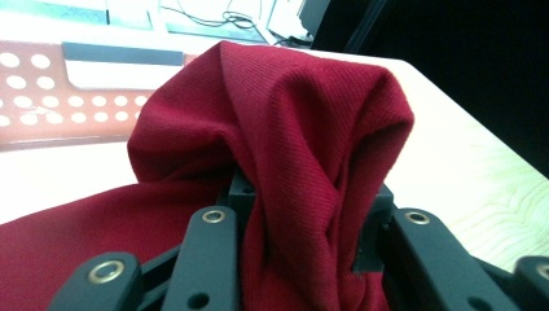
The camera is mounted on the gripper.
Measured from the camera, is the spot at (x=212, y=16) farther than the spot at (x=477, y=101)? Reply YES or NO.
YES.
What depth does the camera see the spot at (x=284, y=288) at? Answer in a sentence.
It's roughly 71 mm from the lens.
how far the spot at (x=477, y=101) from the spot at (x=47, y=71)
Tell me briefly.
Approximately 1462 mm.
